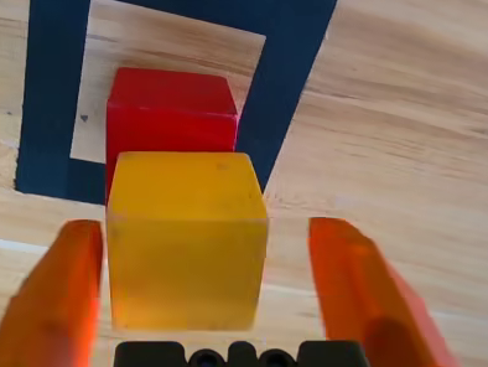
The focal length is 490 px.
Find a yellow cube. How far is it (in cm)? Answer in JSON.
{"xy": [185, 211], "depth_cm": 12.0}
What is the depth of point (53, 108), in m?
0.184
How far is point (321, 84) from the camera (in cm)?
18.2
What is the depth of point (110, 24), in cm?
16.8
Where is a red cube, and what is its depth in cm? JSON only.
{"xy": [160, 110], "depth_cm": 14.2}
